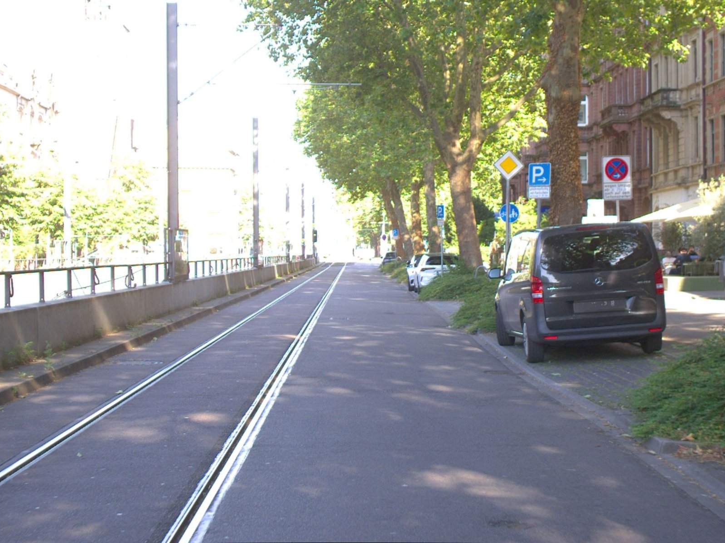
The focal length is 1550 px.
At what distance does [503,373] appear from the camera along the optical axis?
21817 mm

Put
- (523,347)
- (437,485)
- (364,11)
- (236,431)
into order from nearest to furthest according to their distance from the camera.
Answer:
(437,485) → (236,431) → (523,347) → (364,11)

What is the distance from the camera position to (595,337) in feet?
68.6

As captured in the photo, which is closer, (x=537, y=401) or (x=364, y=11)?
(x=537, y=401)

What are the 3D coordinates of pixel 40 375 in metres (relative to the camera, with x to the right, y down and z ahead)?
(-3.81, 1.23, 18.33)

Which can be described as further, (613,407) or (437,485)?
(613,407)

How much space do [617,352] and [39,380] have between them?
978 centimetres

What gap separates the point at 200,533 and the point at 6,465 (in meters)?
3.68

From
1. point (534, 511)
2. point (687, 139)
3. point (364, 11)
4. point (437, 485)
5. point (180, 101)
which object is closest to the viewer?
point (534, 511)

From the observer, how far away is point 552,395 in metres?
18.5

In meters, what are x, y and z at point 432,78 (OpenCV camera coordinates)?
(2.18, -6.02, 48.69)

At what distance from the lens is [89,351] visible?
2171 cm

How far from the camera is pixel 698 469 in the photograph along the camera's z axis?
11.4 metres

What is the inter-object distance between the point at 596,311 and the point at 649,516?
1111cm

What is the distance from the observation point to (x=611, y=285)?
20817 mm

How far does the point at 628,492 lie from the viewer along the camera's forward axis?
10818 mm

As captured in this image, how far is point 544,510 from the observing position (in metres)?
10.1

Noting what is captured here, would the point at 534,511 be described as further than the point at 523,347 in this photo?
No

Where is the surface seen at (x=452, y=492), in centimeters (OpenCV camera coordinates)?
(62, 151, 1068)

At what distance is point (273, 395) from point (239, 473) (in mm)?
6228

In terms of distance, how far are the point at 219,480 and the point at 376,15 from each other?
33517 mm

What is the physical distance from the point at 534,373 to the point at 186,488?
10.8m

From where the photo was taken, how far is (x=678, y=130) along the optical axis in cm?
7790
